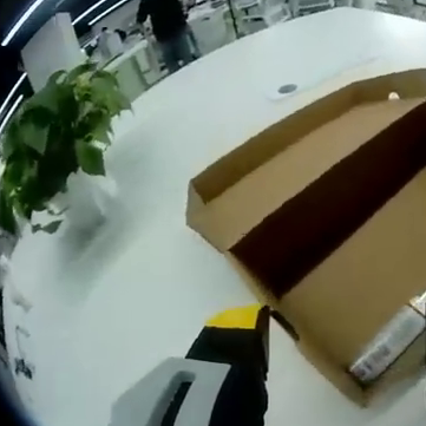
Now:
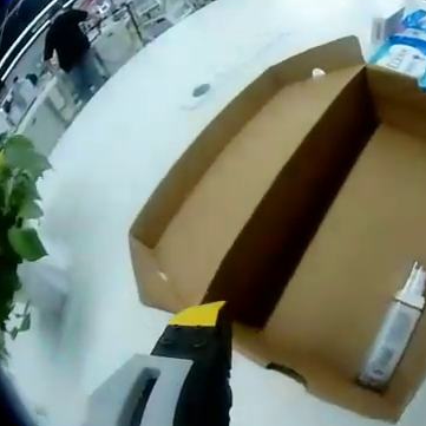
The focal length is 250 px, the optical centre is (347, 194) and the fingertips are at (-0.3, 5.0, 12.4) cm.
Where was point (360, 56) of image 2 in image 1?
out of view
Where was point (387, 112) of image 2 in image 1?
out of view
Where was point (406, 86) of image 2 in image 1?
out of view
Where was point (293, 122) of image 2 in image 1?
[362, 129]
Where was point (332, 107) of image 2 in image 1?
[395, 124]
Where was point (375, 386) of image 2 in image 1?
[362, 380]
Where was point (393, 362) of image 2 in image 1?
[386, 362]
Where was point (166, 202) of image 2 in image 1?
[231, 169]
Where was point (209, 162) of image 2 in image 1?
[280, 148]
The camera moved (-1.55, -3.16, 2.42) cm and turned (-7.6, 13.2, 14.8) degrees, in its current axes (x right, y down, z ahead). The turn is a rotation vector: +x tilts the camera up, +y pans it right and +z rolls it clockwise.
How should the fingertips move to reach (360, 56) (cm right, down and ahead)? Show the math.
In image 1: out of view, so can't triangulate
Estimated depth ≈ 25.3 cm
Right of the camera ≈ 1.4 cm
Down from the camera ≈ -15.8 cm
Offset = (right, down, depth) - fingertips = (1.4, -15.8, 25.3) - (-0.3, 5.0, 12.4) = (1.7, -20.8, 12.9) cm
Between the fingers? no
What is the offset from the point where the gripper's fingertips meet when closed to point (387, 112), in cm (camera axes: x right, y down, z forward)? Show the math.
In image 1: out of view, so can't triangulate
Estimated depth ≈ 30.0 cm
Right of the camera ≈ 5.0 cm
Down from the camera ≈ -10.3 cm
Offset = (right, down, depth) - fingertips = (5.0, -10.3, 30.0) - (-0.3, 5.0, 12.4) = (5.3, -15.3, 17.6) cm
Between the fingers? no
